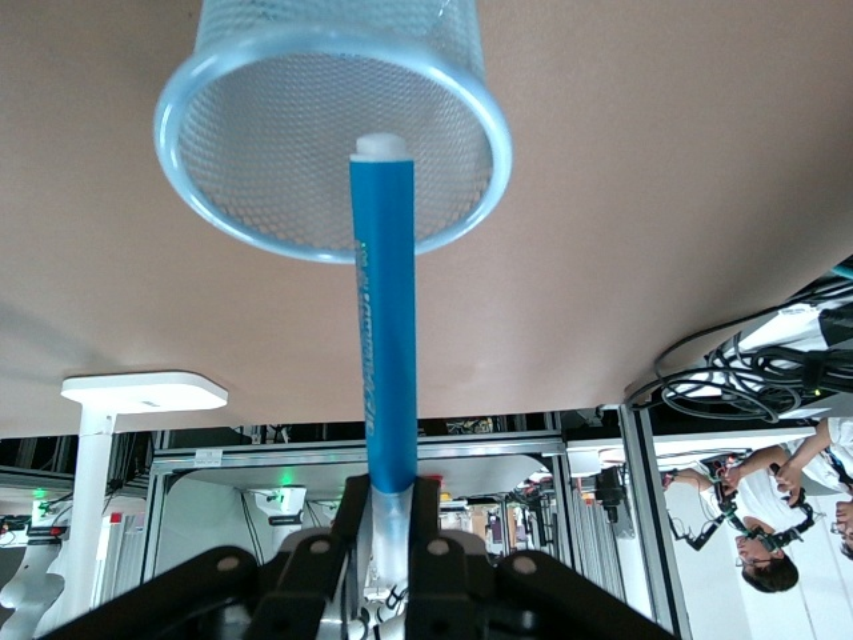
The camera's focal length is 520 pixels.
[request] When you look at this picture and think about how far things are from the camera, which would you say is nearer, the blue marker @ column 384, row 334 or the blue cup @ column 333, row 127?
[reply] The blue marker.
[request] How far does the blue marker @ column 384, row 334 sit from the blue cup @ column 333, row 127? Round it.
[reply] Approximately 10 centimetres.
